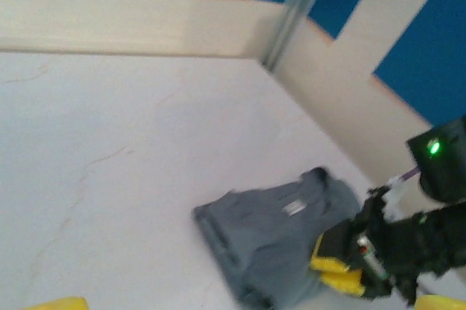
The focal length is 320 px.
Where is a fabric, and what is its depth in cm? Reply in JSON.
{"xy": [260, 234], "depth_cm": 38.7}
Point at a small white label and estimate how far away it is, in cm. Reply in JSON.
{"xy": [297, 205], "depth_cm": 44.8}
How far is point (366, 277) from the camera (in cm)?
33.0
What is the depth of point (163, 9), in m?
0.550
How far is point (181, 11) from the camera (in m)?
0.572
